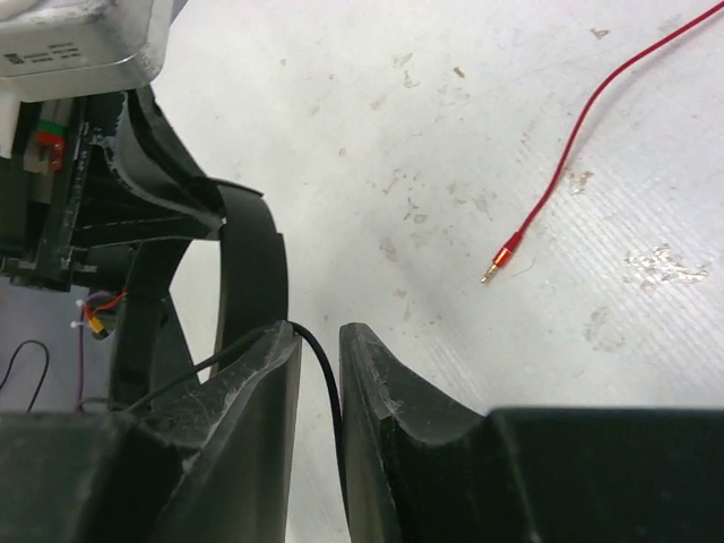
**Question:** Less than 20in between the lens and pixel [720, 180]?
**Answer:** yes

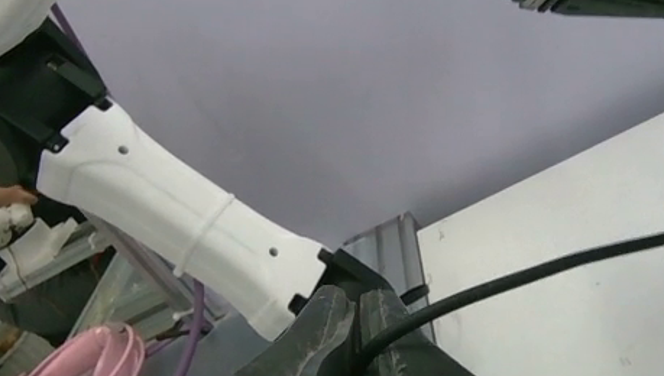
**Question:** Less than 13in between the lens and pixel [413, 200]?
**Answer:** no

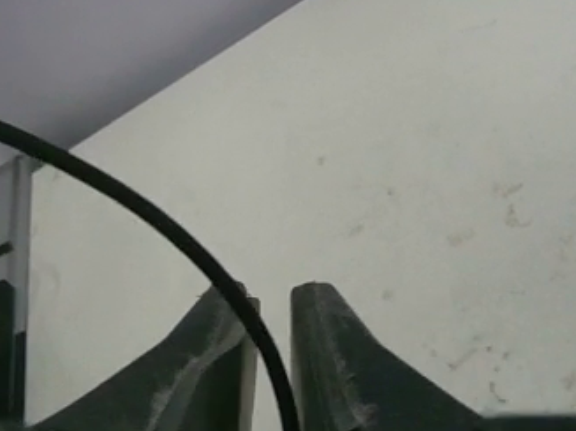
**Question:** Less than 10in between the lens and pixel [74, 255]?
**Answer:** no

